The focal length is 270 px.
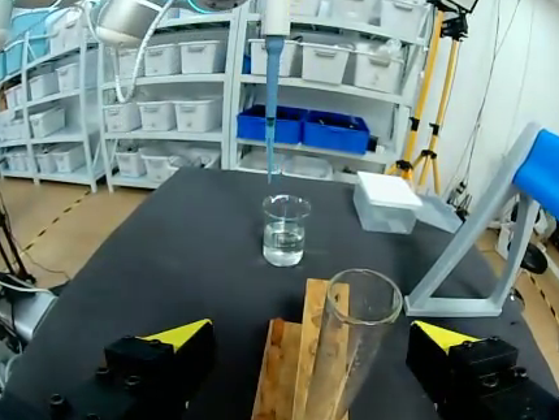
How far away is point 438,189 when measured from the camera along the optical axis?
6.157 feet

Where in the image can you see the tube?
(345,362)

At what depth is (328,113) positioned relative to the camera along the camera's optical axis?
6.888 feet

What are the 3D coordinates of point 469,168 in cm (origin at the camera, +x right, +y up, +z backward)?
(173.4, 41.9, -207.2)

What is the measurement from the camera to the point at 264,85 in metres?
2.08

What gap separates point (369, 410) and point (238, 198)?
44.5cm

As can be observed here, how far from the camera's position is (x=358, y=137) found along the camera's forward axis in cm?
161.7

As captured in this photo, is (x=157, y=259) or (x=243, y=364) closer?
(x=243, y=364)

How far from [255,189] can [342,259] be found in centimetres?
27.0

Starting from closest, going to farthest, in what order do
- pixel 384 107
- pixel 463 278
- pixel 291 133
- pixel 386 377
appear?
pixel 386 377 → pixel 463 278 → pixel 291 133 → pixel 384 107

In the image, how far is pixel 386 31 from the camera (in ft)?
4.30

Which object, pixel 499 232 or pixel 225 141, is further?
pixel 499 232

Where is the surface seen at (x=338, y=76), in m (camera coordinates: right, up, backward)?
(0.327, 0.800, -1.465)

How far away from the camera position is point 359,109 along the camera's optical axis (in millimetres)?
2074

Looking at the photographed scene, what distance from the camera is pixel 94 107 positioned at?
220.3 centimetres

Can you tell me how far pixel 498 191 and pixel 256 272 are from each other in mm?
315

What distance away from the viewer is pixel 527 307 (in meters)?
1.20

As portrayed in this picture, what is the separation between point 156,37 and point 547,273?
4.03 meters
